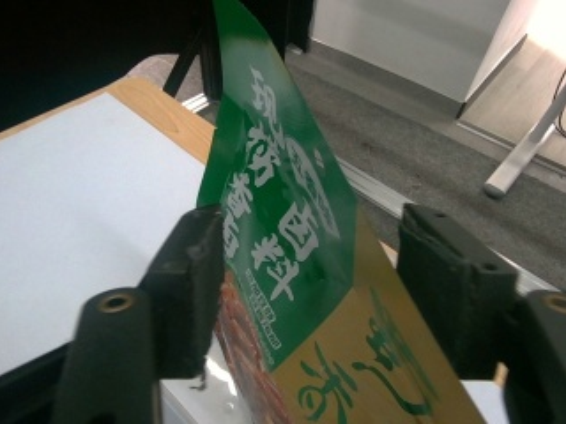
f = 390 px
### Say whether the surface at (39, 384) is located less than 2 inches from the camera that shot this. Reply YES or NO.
NO

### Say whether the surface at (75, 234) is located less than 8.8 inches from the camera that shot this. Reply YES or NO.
NO

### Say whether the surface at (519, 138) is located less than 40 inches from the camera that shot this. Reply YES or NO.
NO

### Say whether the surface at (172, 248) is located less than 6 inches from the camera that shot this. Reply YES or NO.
YES

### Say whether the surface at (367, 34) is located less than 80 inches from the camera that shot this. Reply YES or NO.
YES

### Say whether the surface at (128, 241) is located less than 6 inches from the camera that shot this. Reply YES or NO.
NO

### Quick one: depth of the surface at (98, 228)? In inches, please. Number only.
13.8

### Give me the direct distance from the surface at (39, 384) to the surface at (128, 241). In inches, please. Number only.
11.8

